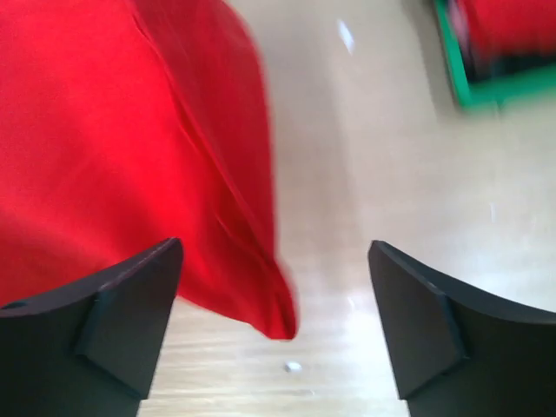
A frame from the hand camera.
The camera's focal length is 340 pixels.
To center on the small white scrap at (344,32), the arm must translate right.
The scene depth at the small white scrap at (344,32) is 45cm.
